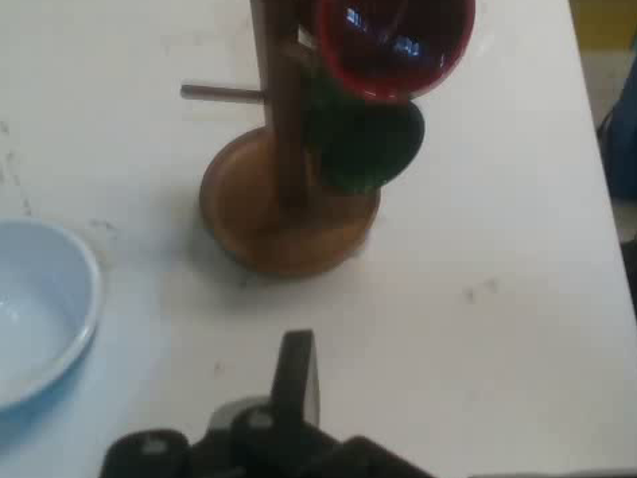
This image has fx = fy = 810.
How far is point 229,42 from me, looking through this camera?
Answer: ~31.2 in.
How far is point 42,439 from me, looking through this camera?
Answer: ~23.4 in.
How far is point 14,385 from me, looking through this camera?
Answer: ~24.0 in.
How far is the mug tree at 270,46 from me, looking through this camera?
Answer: ~20.1 in.
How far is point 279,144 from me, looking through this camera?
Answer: ~23.7 in.
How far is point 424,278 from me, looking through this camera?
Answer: ~25.7 in.
